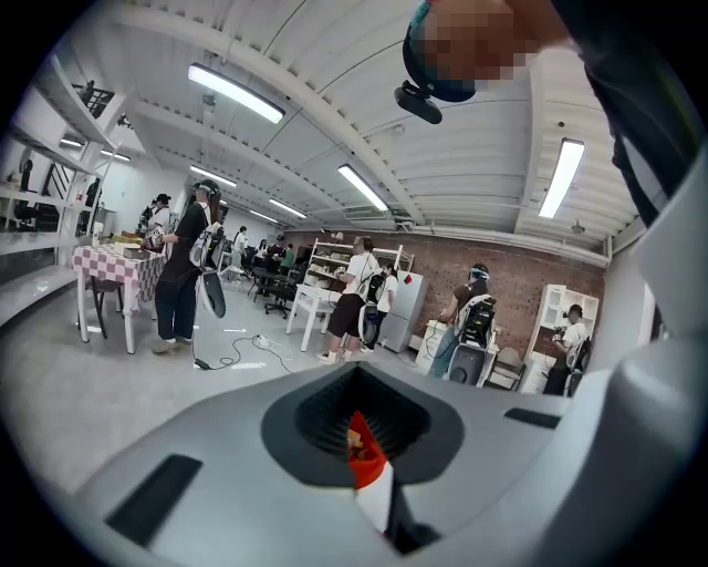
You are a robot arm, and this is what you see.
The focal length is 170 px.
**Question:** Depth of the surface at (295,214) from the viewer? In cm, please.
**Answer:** 489.3 cm.

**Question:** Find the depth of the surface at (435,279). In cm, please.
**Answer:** 317.6 cm.

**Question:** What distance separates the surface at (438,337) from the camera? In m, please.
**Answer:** 2.484 m.

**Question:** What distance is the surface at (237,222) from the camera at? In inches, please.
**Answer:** 182.6 in.

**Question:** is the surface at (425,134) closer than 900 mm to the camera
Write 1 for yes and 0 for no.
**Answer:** 0

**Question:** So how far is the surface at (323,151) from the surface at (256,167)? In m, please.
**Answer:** 1.932 m.

